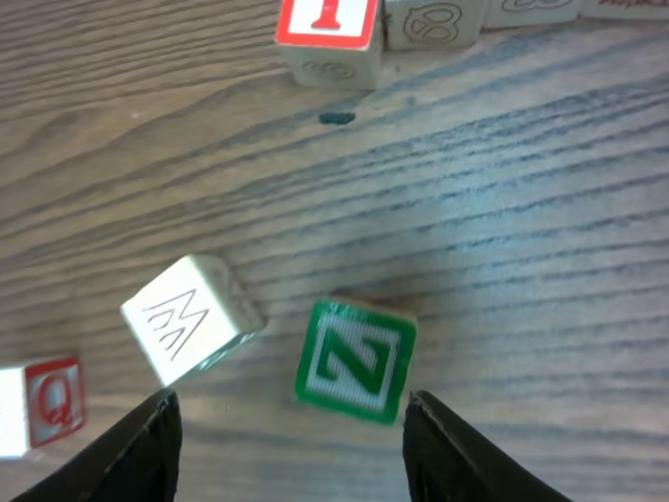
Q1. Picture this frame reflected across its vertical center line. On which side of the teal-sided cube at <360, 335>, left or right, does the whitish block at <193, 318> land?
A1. right

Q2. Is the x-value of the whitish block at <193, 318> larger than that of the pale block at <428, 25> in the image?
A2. no

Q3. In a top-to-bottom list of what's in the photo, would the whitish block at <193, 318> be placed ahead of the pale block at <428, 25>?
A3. no

